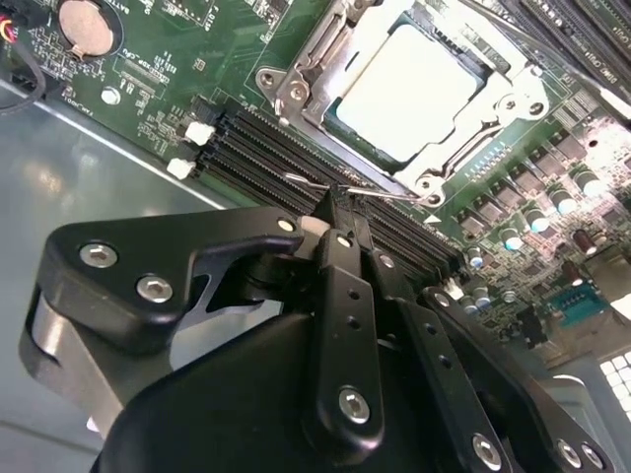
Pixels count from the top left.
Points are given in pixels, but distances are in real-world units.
**How far is the spot at pixel [483, 402] from the spot at pixel [271, 102]? Round it. Tell me briefly.**
I get 0.13 m.

**Tell me the distance from the viewpoint to the spot at pixel [379, 288]. Round it. Tell me briefly.**
0.11 m, roughly.

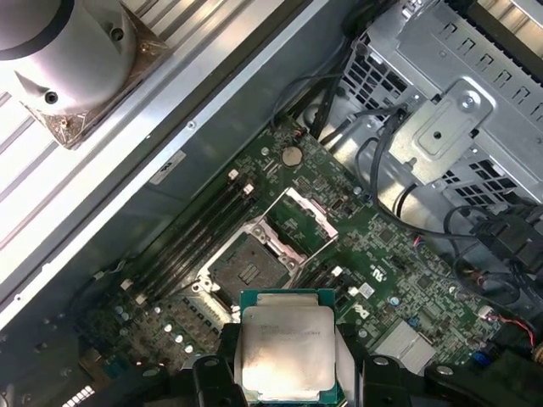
**How far is the spot at pixel [507, 236] from the spot at pixel [264, 39]? Round it. Tell me briefly.**
I get 0.23 m.

**Tell me the distance from the viewpoint to the spot at pixel [484, 108]. Round it. Tell me briefly.**
0.26 m, roughly.

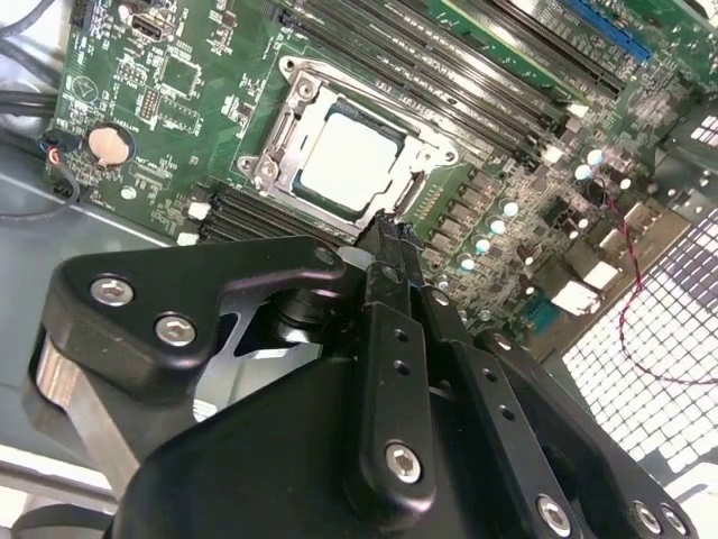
**How far is the spot at pixel [292, 320] from the spot at pixel [460, 244]? Round it. Tell me briefly.**
I get 0.18 m.

**Tell me the distance from the viewpoint to the spot at pixel [460, 244]. Round it. Tell me briefly.**
0.27 m, roughly.

